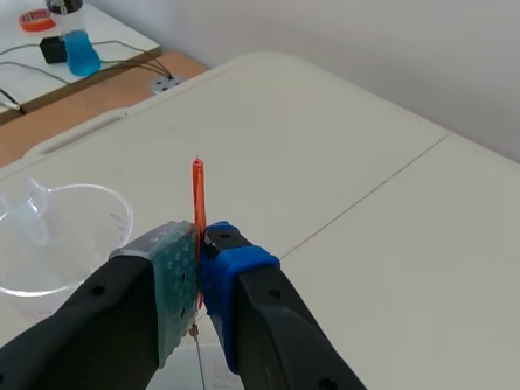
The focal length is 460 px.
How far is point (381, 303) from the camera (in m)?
0.346
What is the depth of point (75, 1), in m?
0.888
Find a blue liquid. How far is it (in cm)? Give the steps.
Location: (82, 60)
Edge pixels: (67, 60), (92, 47)
Size in pixels = √((92 - 67)² + (60 - 47)²) = 28 px
Real size ≈ 6.1 cm
Depth = focal length × real size / size in pixels = 460 × 6.1 / 28 = 100.2 cm
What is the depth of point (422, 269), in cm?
36.5
